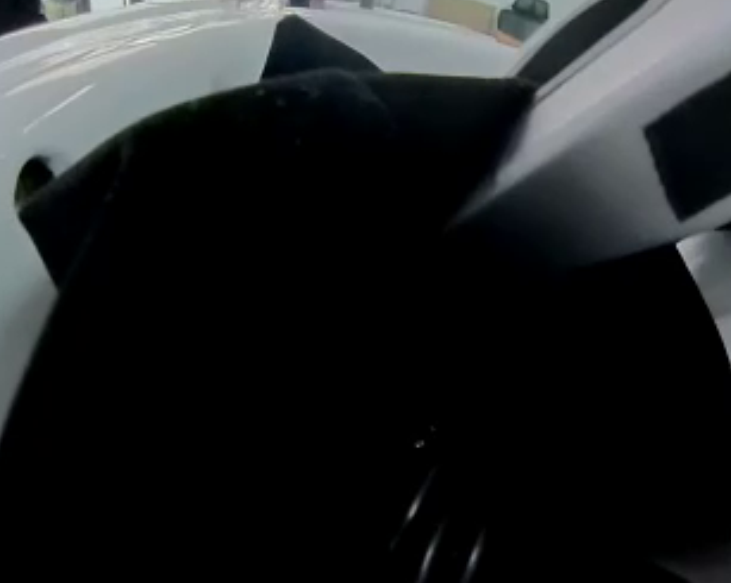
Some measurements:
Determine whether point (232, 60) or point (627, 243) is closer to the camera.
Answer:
point (627, 243)
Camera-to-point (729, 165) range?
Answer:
about 0.036m
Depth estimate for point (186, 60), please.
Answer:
about 0.147m
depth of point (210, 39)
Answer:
about 0.169m
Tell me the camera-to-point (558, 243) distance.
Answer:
about 0.058m
